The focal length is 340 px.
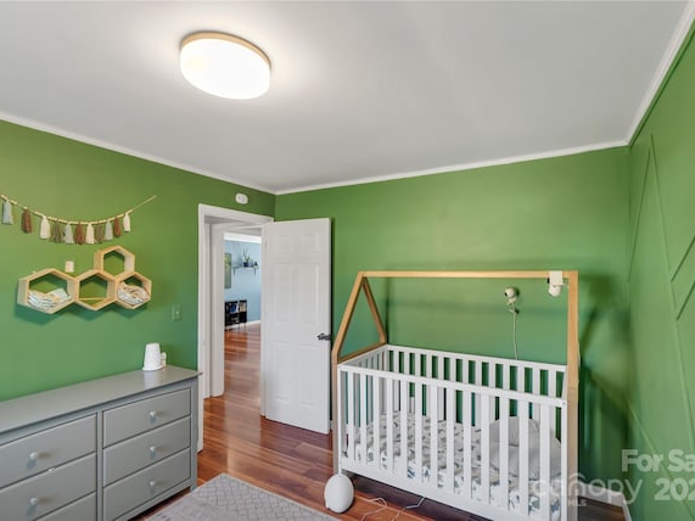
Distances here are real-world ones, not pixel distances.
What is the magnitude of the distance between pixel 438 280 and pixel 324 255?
109 centimetres

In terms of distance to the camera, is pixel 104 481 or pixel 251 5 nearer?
pixel 251 5

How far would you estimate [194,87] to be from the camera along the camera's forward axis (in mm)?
1565

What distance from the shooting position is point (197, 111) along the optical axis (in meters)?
1.83

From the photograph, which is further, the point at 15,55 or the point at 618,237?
the point at 618,237

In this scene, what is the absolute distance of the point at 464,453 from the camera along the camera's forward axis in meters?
1.88

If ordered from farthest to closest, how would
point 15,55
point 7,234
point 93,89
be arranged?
point 7,234 → point 93,89 → point 15,55

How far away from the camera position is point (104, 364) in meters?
2.31

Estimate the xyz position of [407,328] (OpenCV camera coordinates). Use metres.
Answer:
(0.52, 0.59, 2.94)

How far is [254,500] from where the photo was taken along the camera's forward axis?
7.21 feet

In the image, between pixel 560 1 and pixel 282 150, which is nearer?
pixel 560 1

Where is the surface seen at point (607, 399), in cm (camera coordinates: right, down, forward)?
(170, 91, 218)

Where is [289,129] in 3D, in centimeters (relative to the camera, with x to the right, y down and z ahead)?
(-35, -78, 205)

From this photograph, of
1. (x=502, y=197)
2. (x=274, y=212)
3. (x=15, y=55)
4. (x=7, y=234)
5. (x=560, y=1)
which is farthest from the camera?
(x=274, y=212)

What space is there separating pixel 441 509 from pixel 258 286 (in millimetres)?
7933

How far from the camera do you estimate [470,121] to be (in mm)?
1902

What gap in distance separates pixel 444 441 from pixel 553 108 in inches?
82.6

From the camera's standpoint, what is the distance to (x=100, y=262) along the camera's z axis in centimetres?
226

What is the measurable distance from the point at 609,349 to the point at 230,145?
2857 millimetres

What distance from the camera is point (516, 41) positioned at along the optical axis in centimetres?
122

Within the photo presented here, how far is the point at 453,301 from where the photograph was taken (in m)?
2.73

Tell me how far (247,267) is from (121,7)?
822cm

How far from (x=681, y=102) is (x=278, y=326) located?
320 cm
